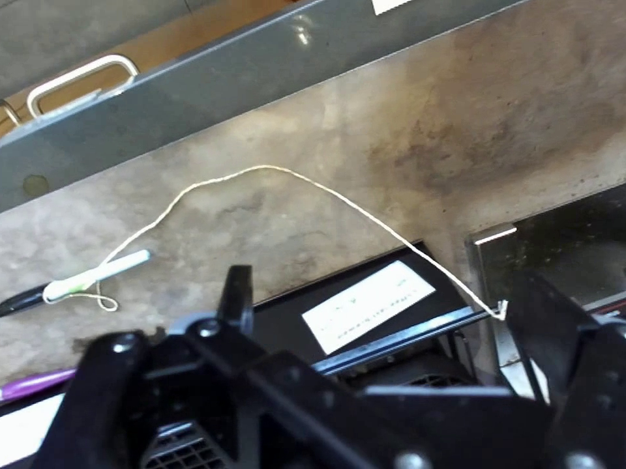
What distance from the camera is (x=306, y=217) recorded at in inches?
15.43

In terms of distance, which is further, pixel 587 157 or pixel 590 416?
pixel 587 157

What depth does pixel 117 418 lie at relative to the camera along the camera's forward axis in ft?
0.276

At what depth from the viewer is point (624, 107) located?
382mm

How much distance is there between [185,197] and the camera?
36.9 cm

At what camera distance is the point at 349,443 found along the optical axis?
0.237 ft

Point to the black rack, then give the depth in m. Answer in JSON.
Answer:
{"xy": [276, 327], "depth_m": 0.395}

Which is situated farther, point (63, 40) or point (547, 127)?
point (63, 40)

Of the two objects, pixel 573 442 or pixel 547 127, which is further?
pixel 547 127

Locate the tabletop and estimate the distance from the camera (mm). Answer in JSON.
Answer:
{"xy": [182, 101], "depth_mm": 335}

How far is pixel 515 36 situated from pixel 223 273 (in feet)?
0.938

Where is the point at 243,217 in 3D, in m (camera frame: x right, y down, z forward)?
(-0.056, -0.014, 0.385)

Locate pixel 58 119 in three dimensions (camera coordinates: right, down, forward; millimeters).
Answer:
(-179, -81, 330)

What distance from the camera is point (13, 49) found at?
1029 millimetres

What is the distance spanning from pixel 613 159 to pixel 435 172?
0.496 ft

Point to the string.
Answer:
(268,167)

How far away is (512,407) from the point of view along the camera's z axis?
3.70 inches

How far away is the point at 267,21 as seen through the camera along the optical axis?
31.7 centimetres

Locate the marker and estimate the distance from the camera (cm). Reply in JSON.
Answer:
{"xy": [77, 280], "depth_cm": 38.5}

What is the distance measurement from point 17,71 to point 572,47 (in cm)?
112.3

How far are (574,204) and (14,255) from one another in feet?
1.523
